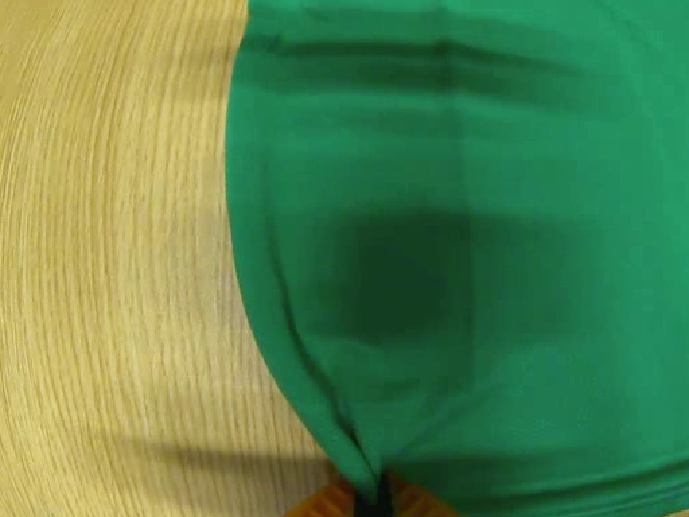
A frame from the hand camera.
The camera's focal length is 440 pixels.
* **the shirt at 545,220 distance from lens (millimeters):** 128
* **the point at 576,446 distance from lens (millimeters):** 124
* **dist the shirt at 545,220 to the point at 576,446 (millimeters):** 92
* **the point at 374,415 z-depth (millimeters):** 127
